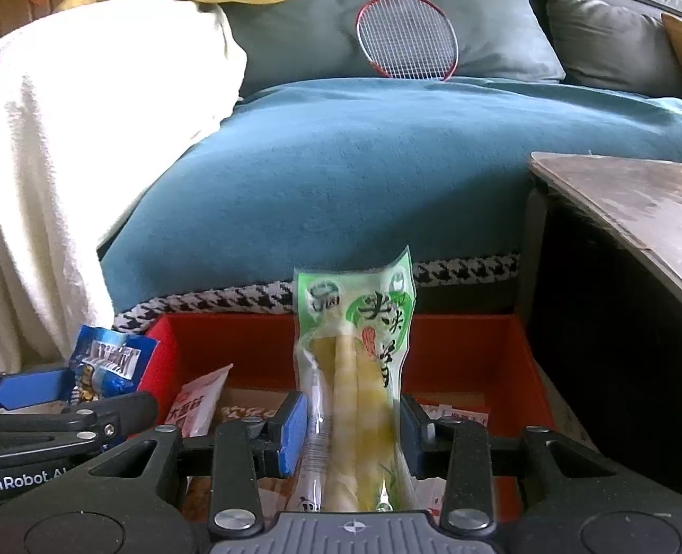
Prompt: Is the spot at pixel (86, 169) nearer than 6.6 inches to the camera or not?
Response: No.

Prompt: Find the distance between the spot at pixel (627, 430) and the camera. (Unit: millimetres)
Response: The spot at pixel (627, 430) is at a depth of 190 millimetres.

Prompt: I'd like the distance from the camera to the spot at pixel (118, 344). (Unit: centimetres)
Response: The z-distance from the camera to the spot at pixel (118, 344) is 17.8 centimetres.

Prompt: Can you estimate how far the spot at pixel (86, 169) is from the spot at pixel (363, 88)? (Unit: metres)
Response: The distance from the spot at pixel (363, 88) to the spot at pixel (86, 169) is 0.478 metres.

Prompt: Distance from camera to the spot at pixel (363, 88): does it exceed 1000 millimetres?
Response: No.

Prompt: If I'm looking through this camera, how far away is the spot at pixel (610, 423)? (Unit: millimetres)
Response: The camera is separated from the spot at pixel (610, 423) by 210 millimetres.

